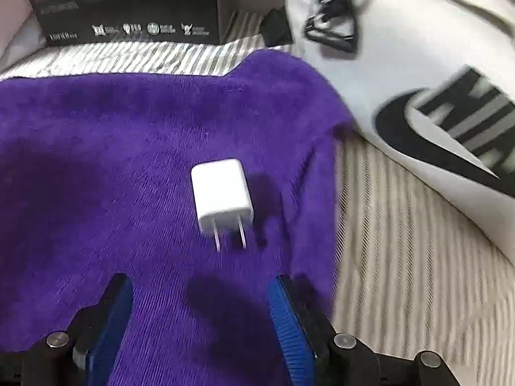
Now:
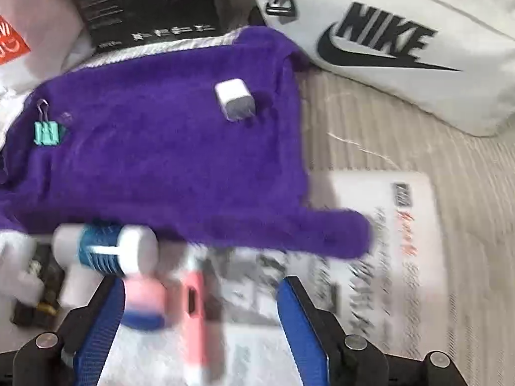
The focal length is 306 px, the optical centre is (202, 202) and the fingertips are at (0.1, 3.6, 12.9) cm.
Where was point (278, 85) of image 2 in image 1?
[301, 181]
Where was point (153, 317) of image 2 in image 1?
out of view
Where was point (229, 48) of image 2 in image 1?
[227, 84]
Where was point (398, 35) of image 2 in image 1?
out of view
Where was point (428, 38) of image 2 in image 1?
out of view
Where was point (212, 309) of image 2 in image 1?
out of view
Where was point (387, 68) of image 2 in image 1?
[478, 185]
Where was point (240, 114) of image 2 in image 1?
[224, 228]
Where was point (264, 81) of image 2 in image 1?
[275, 161]
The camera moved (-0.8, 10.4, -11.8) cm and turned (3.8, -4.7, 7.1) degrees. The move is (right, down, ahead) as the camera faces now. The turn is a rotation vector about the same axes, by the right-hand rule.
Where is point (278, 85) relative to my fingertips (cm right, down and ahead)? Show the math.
Match in image 1: (301, 181)
Lens distortion: too large to triangulate
Depth by eye ~ 27.0 cm
Right of the camera ~ 7.2 cm
Down from the camera ~ -11.2 cm
Offset = (right, down, depth) - fingertips = (7.2, -11.2, 27.0) - (0.1, 3.6, 12.9) = (7.1, -14.8, 14.1) cm
Would the fingertips close on that exact spot? no
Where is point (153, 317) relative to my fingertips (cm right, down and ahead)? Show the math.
Match in image 1: out of view, so can't triangulate
Depth by eye ~ 18.9 cm
Right of the camera ~ -3.2 cm
Down from the camera ~ 7.5 cm
Offset = (right, down, depth) - fingertips = (-3.2, 7.5, 18.9) - (0.1, 3.6, 12.9) = (-3.3, 3.9, 6.0) cm
Would the fingertips close on that exact spot? no
